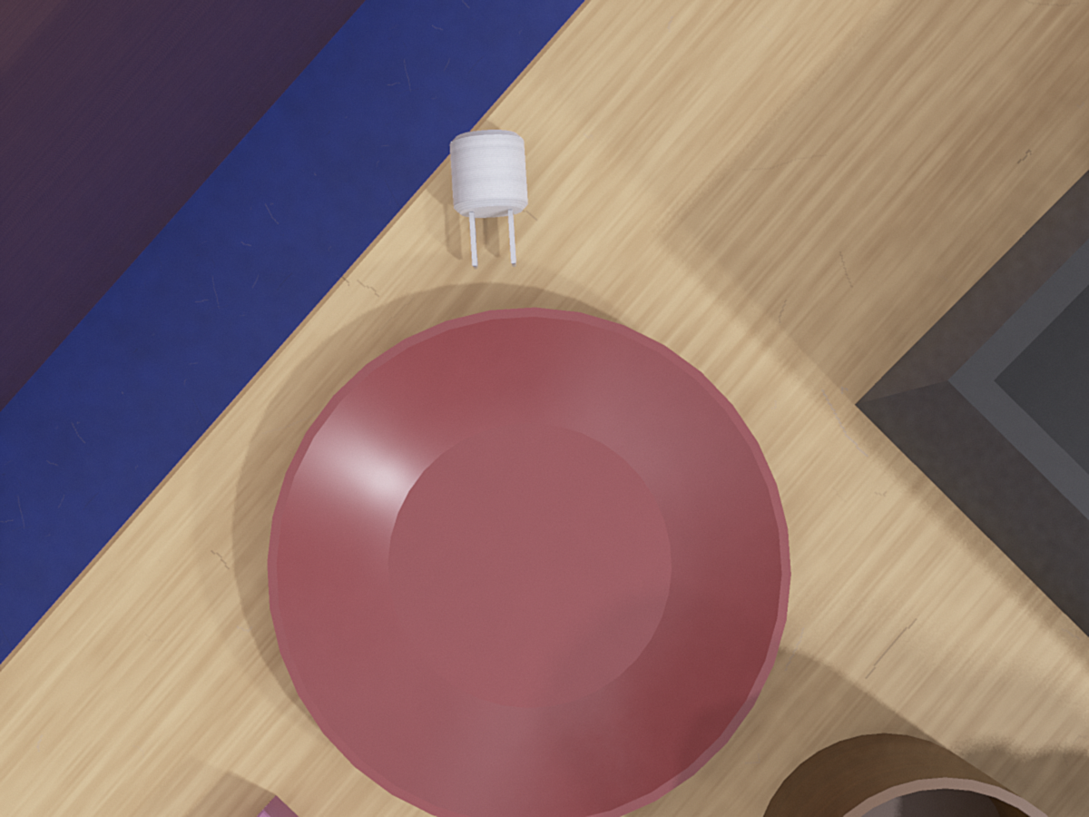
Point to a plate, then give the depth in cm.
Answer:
(529,567), 51.0 cm

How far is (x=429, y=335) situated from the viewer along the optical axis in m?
0.493

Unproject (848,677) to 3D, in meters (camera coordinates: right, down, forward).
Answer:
(0.101, 0.089, 0.512)

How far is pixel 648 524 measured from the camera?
0.511m

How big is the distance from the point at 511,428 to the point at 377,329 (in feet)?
0.184

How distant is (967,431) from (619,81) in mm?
179

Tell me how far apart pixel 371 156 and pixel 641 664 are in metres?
0.951

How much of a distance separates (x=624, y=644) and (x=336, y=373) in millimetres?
132

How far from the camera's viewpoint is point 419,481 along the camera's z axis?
51.1 cm

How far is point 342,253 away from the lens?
1382 mm

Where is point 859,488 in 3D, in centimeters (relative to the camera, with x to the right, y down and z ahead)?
(10.5, 2.7, 51.5)

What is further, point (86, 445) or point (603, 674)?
point (86, 445)

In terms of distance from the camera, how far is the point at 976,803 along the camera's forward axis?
19.92 inches

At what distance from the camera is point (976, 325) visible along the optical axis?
43.6 cm

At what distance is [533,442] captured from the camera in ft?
1.680

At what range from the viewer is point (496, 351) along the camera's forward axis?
0.500 meters

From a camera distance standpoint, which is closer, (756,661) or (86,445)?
(756,661)
